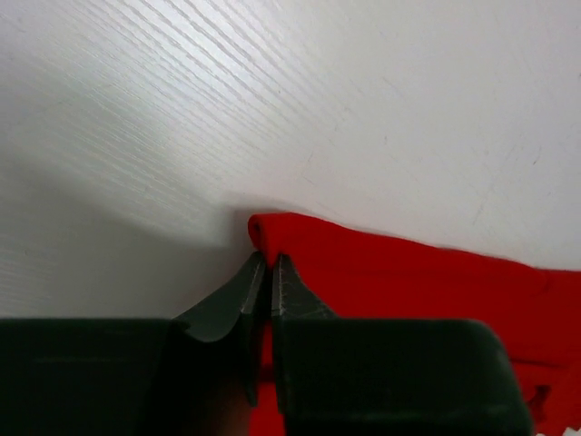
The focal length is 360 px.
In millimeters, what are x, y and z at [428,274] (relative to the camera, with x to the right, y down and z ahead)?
(87, 32, 214)

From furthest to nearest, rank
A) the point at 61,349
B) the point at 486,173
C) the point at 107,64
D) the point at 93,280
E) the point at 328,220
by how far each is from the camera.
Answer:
the point at 486,173 → the point at 328,220 → the point at 93,280 → the point at 107,64 → the point at 61,349

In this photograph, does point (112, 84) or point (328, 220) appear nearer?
point (112, 84)

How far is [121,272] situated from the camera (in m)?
0.136

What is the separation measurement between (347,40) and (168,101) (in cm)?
7.8

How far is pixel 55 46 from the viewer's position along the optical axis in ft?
0.340

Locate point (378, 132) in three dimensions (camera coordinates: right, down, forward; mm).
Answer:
(45, -43, 170)

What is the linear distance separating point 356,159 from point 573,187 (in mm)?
227

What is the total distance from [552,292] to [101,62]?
0.336 m

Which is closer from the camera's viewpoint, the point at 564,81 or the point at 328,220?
the point at 328,220

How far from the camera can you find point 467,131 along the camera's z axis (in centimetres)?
19.9

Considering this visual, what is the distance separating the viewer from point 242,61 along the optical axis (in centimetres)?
13.0

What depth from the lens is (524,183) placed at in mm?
246

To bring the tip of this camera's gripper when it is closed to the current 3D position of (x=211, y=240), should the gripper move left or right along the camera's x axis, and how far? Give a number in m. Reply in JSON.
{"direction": "left", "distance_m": 0.025}

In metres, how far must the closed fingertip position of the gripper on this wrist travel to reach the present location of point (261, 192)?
0.030

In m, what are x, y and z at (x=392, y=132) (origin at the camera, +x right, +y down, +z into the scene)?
(0.053, -0.044, 0.174)

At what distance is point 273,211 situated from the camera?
0.158 meters

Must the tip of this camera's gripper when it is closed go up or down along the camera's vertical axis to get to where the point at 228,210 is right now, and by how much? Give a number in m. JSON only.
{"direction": "up", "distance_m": 0.021}

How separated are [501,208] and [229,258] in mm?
196

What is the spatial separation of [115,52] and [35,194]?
52mm

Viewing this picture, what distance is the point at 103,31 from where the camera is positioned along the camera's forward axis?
0.107 metres

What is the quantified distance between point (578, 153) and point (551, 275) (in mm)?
95

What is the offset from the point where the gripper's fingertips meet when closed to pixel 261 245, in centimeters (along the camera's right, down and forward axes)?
(-0.4, -0.6, 0.4)

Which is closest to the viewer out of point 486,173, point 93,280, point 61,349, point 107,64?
point 61,349

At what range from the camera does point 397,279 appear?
20.3cm

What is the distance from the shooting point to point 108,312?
13.9 cm
